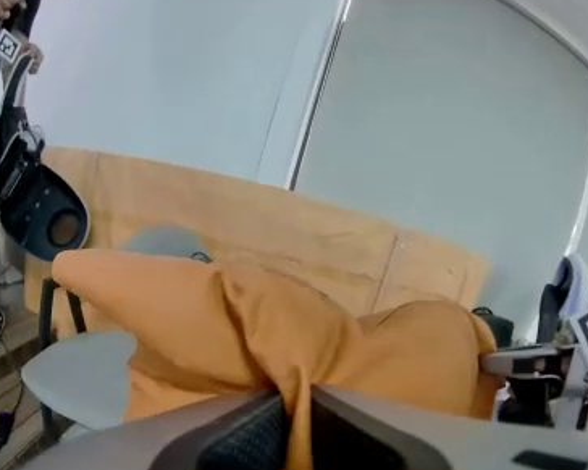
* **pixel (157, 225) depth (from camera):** 83.7 centimeters
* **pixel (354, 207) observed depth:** 105.4 centimeters
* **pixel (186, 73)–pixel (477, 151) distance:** 132.9 centimeters
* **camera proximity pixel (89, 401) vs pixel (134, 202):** pixel (89, 401)
